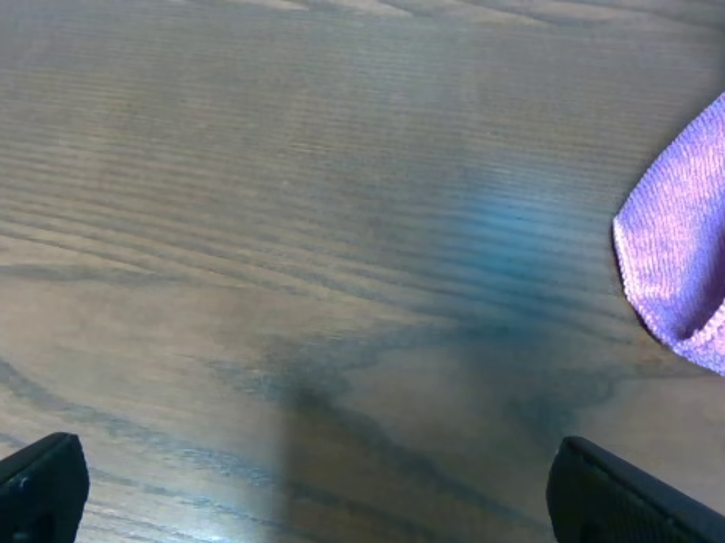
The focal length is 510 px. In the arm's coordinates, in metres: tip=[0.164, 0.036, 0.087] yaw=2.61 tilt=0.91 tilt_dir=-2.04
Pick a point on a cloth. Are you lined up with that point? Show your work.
Cloth: at (711, 217)
Where the gripper would land if it went straight down: (330, 491)
Error right in the picture ≈ 0.162 m
Error up in the picture ≈ 0.106 m
Picture right, in the arm's axes = (cos(yaw), sin(yaw)) = (cos(2.61), sin(2.61)) = (-0.862, 0.507)
Picture up, in the arm's axes = (-sin(yaw), cos(yaw)) = (-0.507, -0.862)
Move = error right × picture right + error up × picture up = 0.162 × (-0.862, 0.507) + 0.106 × (-0.507, -0.862) = (-0.193, -0.009) m
New position = tip + move = (0.164, 0.036) + (-0.193, -0.009) = (-0.029, 0.027) m
Distance to move = √((-0.193)² + (-0.009)²) = 0.193 m
Lined up (within 0.02 m)? 0.193 ≥ 0.02, so no
